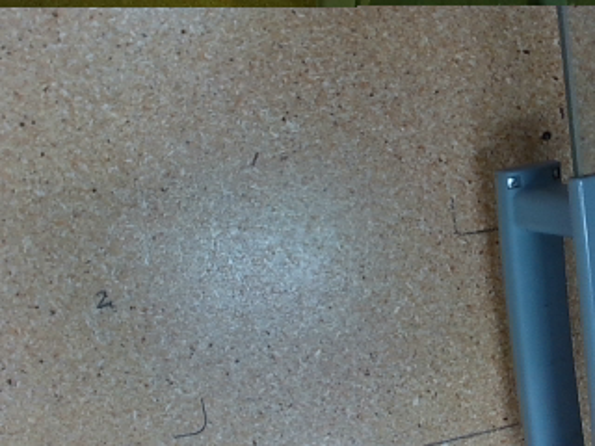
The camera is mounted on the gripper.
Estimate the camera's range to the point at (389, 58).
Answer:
I'd estimate 0.213m.
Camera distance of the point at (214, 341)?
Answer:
Roughly 0.224m from the viewpoint.
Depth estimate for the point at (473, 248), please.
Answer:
Maybe 0.226m.
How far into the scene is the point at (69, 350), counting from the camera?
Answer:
Roughly 0.220m from the viewpoint.
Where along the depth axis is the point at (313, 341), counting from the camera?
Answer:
Around 0.228m.
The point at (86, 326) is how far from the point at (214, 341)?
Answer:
I'd say 0.049m.
